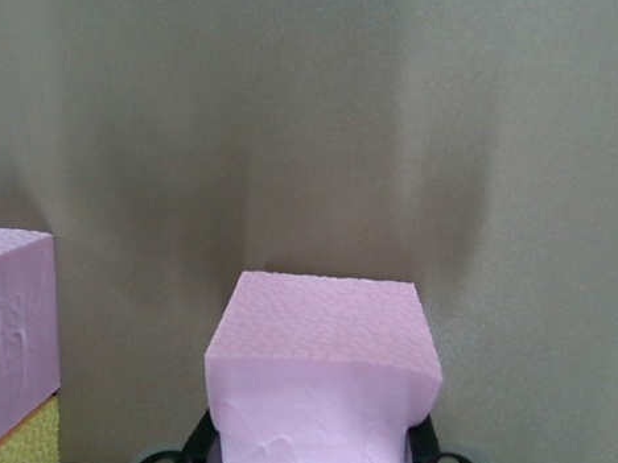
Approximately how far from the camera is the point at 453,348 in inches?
7.24

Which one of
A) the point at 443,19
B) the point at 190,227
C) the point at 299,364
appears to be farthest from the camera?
the point at 190,227

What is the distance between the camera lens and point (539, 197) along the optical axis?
168 millimetres

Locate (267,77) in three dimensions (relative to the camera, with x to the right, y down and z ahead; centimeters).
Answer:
(-1.3, -5.1, 17.1)

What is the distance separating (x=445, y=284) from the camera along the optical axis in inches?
7.05

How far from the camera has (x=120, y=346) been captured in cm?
20.1

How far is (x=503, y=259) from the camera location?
0.174 meters

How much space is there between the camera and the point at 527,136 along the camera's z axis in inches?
6.47

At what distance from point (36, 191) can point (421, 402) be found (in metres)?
0.153

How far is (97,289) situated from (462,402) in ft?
0.472

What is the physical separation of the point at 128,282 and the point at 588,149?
0.553 ft

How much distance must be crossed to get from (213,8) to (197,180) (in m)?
0.056

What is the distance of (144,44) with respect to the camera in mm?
174

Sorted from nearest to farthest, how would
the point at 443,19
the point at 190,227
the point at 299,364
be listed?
the point at 299,364
the point at 443,19
the point at 190,227

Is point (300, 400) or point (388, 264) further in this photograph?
point (388, 264)

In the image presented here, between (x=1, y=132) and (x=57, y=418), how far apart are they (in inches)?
4.41

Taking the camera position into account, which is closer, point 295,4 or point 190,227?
point 295,4

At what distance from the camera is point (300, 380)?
0.410 ft

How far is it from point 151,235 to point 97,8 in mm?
77

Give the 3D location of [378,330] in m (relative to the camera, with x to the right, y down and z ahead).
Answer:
(0.019, 0.027, 0.139)

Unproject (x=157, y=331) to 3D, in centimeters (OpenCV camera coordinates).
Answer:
(-5.7, 3.8, 19.8)

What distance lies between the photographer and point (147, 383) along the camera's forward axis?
0.667 ft

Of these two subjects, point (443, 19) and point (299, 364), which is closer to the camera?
point (299, 364)
